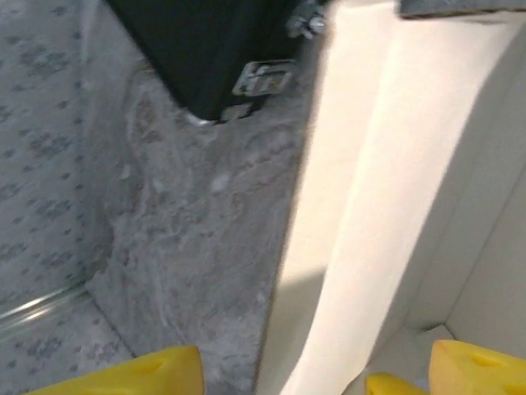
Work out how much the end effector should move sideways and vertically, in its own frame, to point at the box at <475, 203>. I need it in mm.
right: 91; down: 28
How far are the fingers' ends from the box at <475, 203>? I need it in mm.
172
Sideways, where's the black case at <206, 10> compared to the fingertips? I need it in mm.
left: 59
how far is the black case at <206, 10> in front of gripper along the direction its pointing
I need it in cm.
18.6
